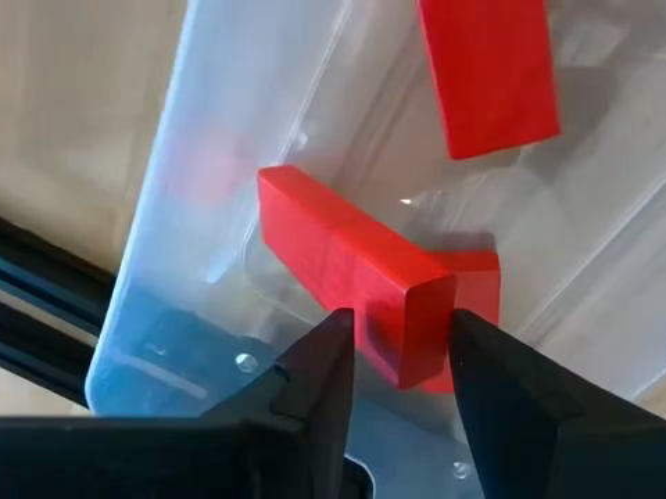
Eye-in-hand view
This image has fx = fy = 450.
Q1. Which direction and how far sideways to align the fingertips with the red block located at (x=486, y=35)? (in m) Return JSON. Use signs: + is right.
A1. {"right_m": 0.019}

Q2. How much reach is still needed along the approach axis to get level with the red block located at (x=486, y=35)? (in m) Return JSON.
A2. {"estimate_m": 0.024}

Q3. For alignment with the red block located at (x=486, y=35), how much vertical motion in the tool frame does the gripper need? (in m) Return JSON. Count down as positive.
A3. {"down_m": -0.068}

